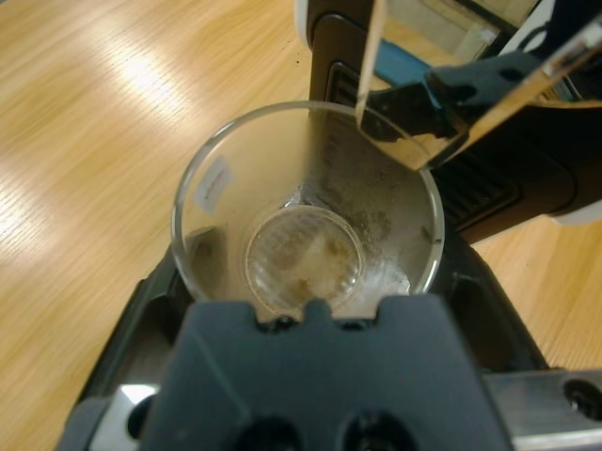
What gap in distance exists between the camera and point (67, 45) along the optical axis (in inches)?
8.50

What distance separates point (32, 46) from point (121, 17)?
0.246 ft

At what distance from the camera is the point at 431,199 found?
0.271 ft

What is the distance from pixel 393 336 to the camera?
0.050m

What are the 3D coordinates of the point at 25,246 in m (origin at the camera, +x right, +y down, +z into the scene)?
(-0.175, 0.002, 0.170)

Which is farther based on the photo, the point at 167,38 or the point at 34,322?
the point at 167,38

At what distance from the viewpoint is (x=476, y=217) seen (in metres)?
0.099

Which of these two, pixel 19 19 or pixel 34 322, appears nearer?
pixel 34 322

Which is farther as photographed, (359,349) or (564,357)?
(564,357)

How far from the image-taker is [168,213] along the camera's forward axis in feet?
0.603

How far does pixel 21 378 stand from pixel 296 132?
0.657ft

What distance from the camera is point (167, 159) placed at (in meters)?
0.195

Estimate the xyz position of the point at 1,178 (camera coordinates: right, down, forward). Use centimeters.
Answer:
(-20.6, -4.3, 18.0)

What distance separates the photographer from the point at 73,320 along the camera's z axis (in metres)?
0.161

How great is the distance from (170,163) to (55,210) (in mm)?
78

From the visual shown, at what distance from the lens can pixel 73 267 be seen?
0.555ft

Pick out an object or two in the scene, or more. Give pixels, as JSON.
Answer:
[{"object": "silver spout", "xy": [470, 89]}]

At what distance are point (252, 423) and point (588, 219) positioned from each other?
0.307 ft
